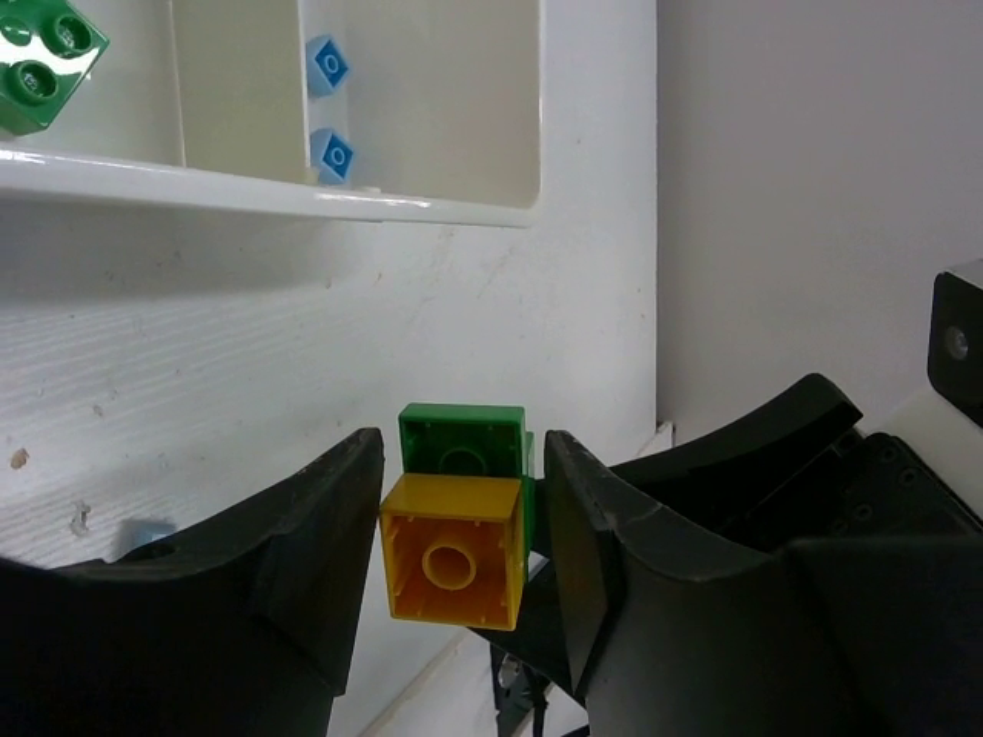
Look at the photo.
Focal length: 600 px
1. Determine if the end effector, advanced 10 centimetres along its pointing direction, would still be short of the green lego @ column 49, row 45.
[A] No
[B] Yes
A
2. My fingers vs the yellow lego @ column 452, row 528: how far apart, left to right?
Left by 0.4 centimetres.
3. how far is the green lego @ column 49, row 45 off the gripper centerline, left or right?
[A] right by 10.5 centimetres
[B] left by 10.5 centimetres
B
